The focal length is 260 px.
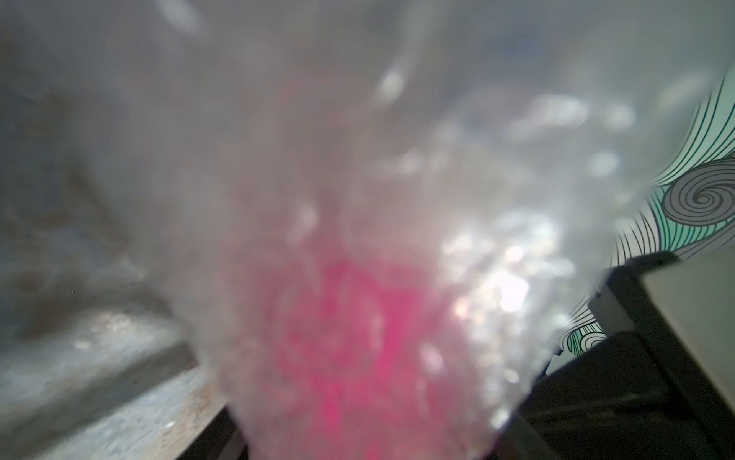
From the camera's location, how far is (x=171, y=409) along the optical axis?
8.9 centimetres

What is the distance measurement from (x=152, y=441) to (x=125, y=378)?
0.106 feet

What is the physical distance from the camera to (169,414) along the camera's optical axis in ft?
0.293

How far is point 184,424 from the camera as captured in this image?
95mm

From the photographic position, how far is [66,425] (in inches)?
2.65

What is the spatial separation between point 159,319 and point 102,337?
0.039 ft

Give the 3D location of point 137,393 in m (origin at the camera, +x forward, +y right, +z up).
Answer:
(0.078, -0.069, -0.045)

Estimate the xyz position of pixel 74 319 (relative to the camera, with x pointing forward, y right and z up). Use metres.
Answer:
(0.060, -0.067, -0.019)

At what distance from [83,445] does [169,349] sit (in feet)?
0.100

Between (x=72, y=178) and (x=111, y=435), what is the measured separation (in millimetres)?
75

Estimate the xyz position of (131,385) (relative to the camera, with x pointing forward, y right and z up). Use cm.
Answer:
(7.6, -6.9, -4.2)

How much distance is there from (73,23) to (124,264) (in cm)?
4.5

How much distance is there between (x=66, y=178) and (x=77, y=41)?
0.077 ft

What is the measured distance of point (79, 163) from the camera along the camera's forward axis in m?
0.051

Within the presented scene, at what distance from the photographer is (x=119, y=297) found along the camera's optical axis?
0.212 feet

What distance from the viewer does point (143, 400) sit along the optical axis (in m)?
0.080

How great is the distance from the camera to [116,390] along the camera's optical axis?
73 mm

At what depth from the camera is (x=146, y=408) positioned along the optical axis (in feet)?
0.270
